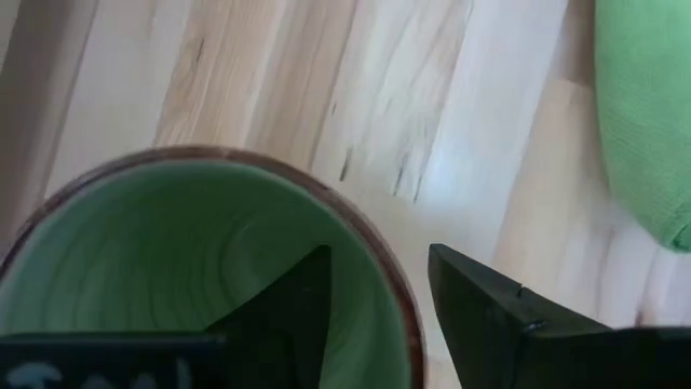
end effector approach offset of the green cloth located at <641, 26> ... 69 mm.
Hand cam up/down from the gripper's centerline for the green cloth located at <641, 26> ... Up.
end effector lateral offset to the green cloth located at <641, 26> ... Right by 116 mm.
